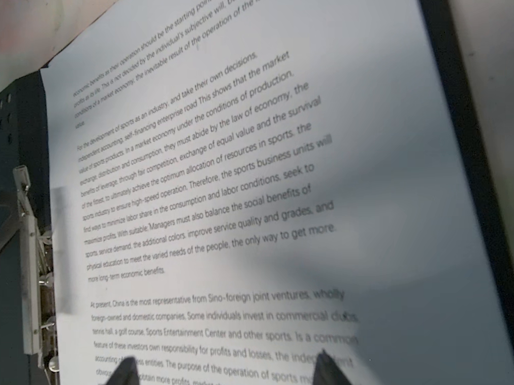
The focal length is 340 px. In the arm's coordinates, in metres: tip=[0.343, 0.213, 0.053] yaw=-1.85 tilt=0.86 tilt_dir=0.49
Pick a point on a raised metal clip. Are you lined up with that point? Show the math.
Raised metal clip: at (30, 271)
Spot straight below the gripper: (280, 335)
Error right in the picture: about -0.164 m
Error up in the picture: about 0.009 m
Picture right, in the arm's axes = (cos(yaw), sin(yaw)) = (cos(-1.85), sin(-1.85)) = (-0.276, -0.961)
Picture up, in the arm's axes = (-sin(yaw), cos(yaw)) = (0.961, -0.276)
Move = error right * picture right + error up * picture up = -0.164 * (-0.276, -0.961) + 0.009 * (0.961, -0.276) = (0.054, 0.155) m
Target = tip + move = (0.343, 0.213) + (0.054, 0.155) = (0.397, 0.368) m
Length of the move = sqrt(0.054^2 + 0.155^2) = 0.164 m
Lined up (within 0.02 m)? 0.164 >= 0.02, so no
